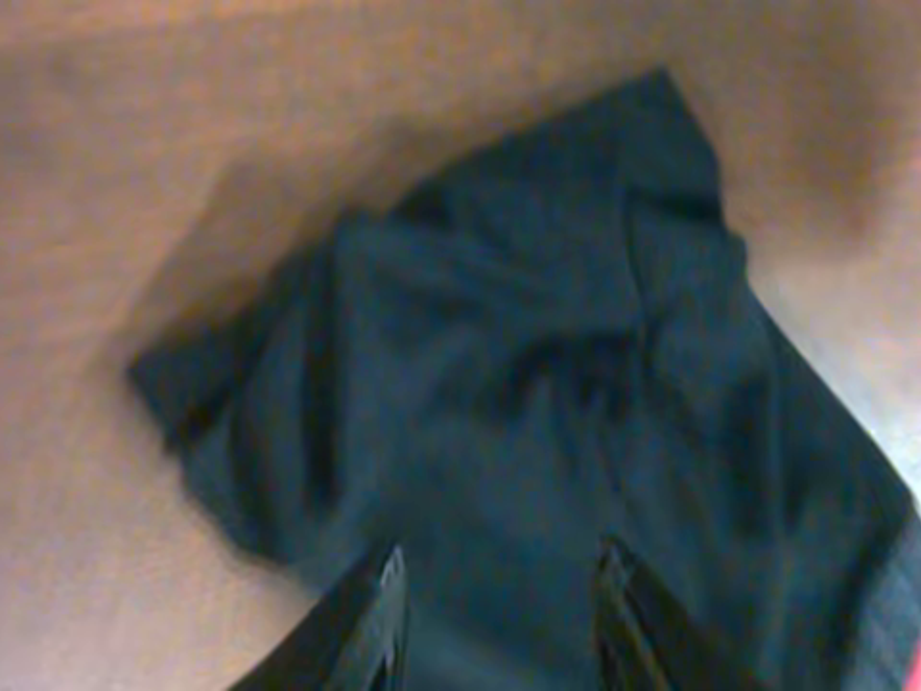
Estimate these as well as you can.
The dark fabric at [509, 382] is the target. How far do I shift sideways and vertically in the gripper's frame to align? right 0.1 inches, then down 1.4 inches
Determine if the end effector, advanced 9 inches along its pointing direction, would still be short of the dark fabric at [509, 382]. no
